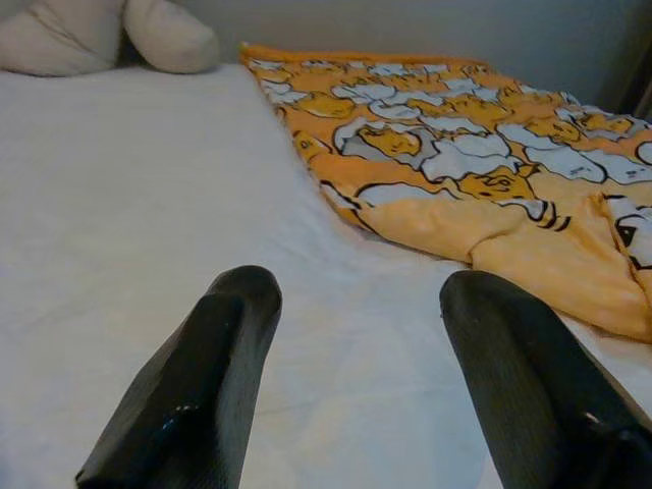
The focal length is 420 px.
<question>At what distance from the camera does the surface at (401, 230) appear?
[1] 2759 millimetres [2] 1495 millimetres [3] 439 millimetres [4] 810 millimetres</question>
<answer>[3] 439 millimetres</answer>
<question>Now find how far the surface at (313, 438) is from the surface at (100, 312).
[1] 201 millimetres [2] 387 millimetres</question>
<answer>[1] 201 millimetres</answer>
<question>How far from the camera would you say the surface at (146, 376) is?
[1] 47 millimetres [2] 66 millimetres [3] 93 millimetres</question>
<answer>[2] 66 millimetres</answer>
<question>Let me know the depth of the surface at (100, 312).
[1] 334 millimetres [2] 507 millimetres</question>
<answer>[1] 334 millimetres</answer>
